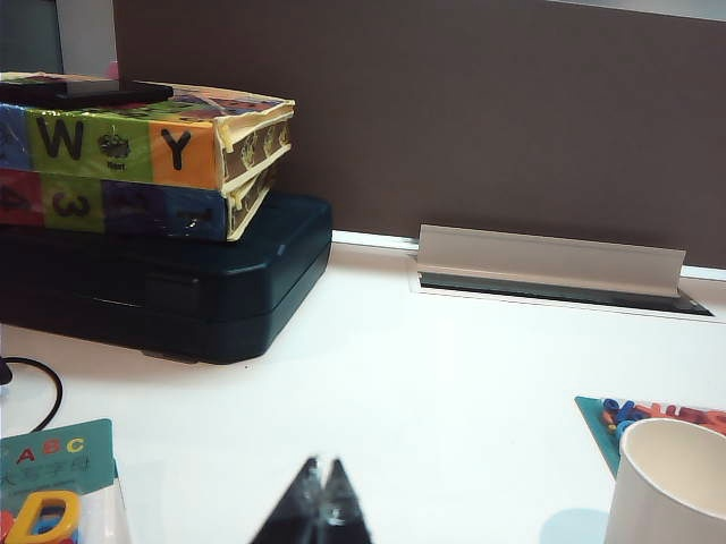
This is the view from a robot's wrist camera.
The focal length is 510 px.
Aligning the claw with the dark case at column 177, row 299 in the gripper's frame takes 6 in left and 6 in down.
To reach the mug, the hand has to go right.
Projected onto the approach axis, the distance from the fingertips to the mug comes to 4 in.
